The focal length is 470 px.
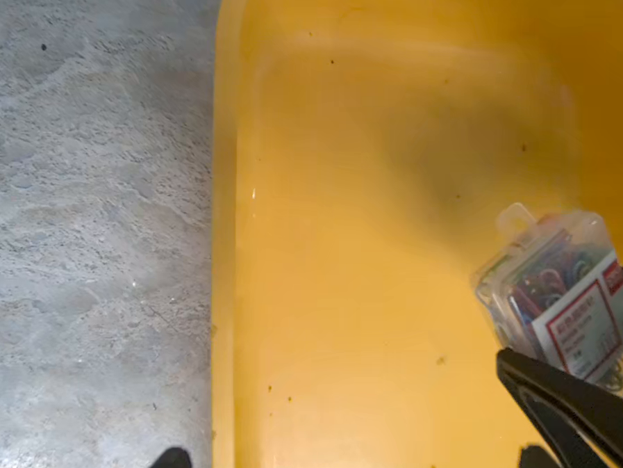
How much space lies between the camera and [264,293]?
239mm

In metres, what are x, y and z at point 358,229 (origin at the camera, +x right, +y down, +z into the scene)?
(0.026, -0.003, 0.252)

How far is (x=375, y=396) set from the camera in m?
0.258

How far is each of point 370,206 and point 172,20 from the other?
0.429ft

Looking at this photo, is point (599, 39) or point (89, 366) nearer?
point (89, 366)

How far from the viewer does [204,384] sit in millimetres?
234

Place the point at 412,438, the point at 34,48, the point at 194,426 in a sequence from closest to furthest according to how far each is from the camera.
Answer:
1. the point at 34,48
2. the point at 194,426
3. the point at 412,438

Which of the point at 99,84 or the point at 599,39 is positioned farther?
the point at 599,39

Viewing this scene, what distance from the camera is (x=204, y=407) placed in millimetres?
234

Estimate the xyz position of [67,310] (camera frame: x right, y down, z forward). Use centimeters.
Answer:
(-10.4, 3.0, 21.4)

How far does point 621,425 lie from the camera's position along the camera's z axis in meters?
0.139

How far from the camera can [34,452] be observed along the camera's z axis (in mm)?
213

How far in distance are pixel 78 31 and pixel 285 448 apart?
0.207 metres

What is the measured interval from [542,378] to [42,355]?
201 millimetres

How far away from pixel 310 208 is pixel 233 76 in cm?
9.7

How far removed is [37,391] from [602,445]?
21.7cm

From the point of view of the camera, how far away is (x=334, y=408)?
25.1 centimetres

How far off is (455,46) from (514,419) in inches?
8.40

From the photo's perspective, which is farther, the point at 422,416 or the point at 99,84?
the point at 422,416

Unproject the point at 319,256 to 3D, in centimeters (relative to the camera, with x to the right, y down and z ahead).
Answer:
(0.6, 1.0, 24.7)

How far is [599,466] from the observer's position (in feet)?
0.526

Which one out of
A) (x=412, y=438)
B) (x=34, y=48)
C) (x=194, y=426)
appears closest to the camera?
(x=34, y=48)

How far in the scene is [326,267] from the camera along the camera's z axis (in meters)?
0.248
